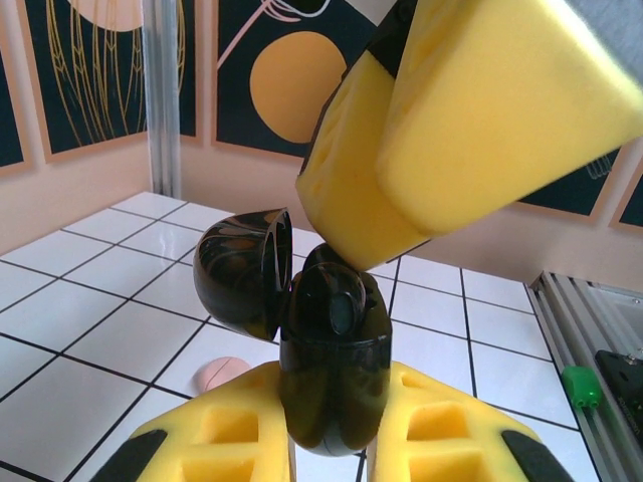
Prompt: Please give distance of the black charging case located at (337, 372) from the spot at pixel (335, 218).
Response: Around 1.2 inches.

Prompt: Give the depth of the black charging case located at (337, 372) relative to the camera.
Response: Depth: 2.5 inches.

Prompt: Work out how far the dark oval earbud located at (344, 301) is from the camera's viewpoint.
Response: The camera is 2.6 inches from the dark oval earbud located at (344, 301).

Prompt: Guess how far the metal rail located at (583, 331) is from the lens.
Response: Around 21.3 inches.

